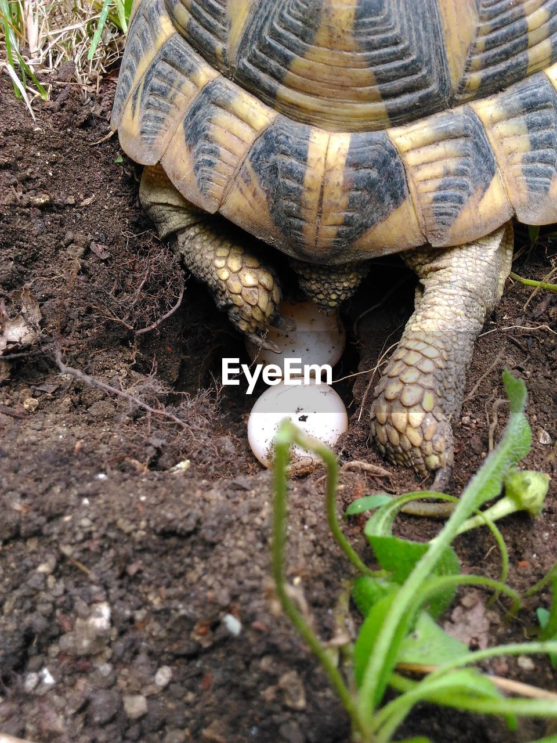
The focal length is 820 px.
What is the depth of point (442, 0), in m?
0.245
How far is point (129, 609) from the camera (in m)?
0.200
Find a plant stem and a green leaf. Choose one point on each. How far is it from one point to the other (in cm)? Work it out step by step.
Plant stem: at (441, 543), depth ≈ 18.1 cm
Green leaf: at (370, 639), depth ≈ 17.7 cm
Gap in the image plane ≈ 2.6 cm
Depth gap = 18.1 - 17.7 = 0.4 cm
Distance = √(gap in the image plane² + depth gap²) = √(2.6² + 0.4²) = 2.6 cm
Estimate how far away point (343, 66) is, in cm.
24.4
